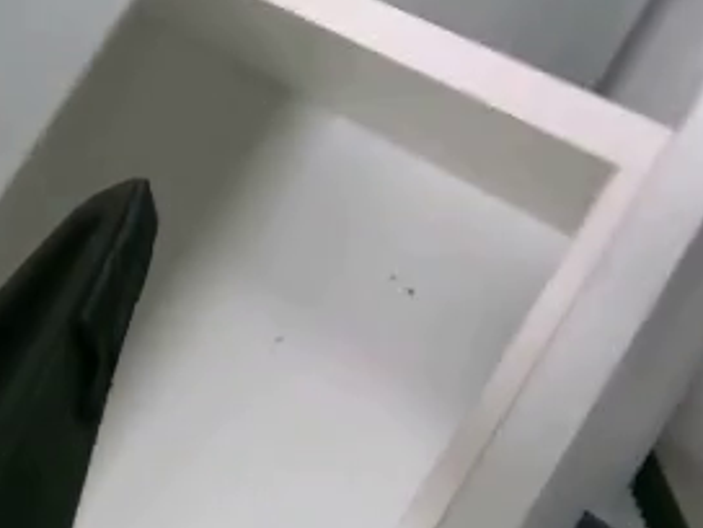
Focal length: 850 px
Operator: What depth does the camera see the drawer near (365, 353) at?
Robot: 42.7 cm.
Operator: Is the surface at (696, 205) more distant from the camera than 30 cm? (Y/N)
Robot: N.
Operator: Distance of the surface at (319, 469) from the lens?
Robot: 42.2 cm.
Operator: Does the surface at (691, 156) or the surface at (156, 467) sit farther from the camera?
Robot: The surface at (156, 467).
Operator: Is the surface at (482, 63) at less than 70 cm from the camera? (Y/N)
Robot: Y.
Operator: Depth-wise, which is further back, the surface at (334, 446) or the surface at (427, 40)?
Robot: The surface at (334, 446).
